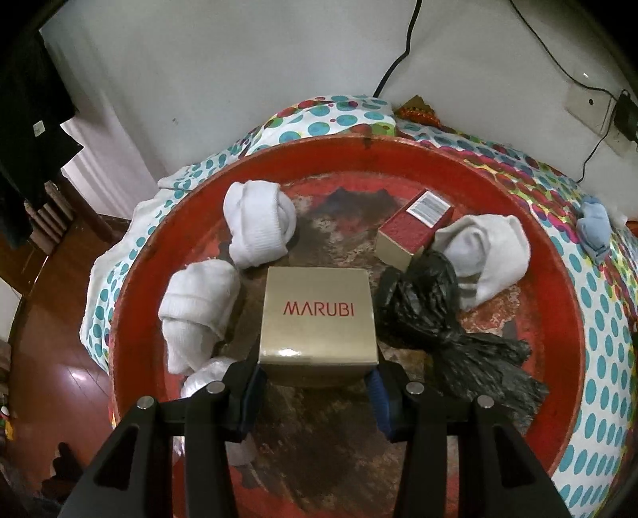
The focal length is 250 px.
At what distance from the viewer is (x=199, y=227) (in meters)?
0.19

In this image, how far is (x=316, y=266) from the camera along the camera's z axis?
0.17 m

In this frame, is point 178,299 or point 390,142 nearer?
point 178,299

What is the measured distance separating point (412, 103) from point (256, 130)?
0.827 feet

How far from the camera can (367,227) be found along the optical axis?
0.18 metres

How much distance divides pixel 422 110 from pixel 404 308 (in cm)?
30.4

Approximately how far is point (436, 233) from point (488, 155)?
22.0cm

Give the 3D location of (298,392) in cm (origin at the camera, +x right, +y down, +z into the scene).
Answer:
(-1.0, 6.8, 13.1)

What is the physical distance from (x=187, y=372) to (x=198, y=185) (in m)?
0.15

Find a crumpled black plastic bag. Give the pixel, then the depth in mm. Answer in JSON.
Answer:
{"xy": [438, 318], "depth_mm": 116}

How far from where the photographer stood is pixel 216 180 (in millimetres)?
182

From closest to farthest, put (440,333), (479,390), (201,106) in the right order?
1. (479,390)
2. (440,333)
3. (201,106)

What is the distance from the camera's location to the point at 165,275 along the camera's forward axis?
0.544 ft

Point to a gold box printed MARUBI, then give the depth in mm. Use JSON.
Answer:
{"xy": [318, 318], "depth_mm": 94}

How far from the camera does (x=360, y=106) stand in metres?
0.26

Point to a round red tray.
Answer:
(558, 318)

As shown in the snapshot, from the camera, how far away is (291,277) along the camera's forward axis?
10.3 cm

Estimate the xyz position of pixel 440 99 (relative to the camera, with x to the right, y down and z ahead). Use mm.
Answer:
(179, -251, 247)

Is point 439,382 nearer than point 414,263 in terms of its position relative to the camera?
Yes

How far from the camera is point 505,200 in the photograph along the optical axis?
0.15 m
